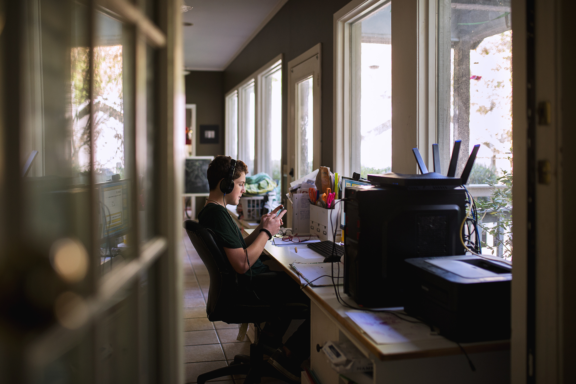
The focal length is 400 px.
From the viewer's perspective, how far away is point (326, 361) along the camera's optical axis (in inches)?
63.0

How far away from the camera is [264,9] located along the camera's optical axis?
4.48 meters

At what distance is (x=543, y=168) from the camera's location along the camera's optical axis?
105cm

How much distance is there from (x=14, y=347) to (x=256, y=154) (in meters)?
5.17

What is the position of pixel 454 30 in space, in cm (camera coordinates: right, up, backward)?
(80, 78, -195)

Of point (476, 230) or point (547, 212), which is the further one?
point (476, 230)

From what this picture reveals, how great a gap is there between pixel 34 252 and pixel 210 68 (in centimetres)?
805

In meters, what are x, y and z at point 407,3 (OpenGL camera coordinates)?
(0.62, 0.98, -2.10)

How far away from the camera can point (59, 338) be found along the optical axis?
0.46 metres

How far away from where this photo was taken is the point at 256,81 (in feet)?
17.3

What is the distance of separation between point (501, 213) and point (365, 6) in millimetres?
1582

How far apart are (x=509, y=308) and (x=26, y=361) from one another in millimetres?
1242

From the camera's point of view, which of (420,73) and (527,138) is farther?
(420,73)

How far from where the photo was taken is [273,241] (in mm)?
2672

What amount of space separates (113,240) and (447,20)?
5.96ft

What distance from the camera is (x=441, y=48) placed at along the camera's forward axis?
6.65ft

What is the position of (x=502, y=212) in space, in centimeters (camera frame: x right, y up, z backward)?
(89, -8, -168)

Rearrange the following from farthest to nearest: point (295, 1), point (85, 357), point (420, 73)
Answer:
point (295, 1) > point (420, 73) > point (85, 357)

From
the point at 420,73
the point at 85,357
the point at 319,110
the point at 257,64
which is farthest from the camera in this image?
the point at 257,64

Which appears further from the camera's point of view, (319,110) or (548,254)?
(319,110)

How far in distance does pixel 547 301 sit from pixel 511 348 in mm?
194

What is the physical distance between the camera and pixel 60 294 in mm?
489

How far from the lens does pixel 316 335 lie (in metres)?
1.72
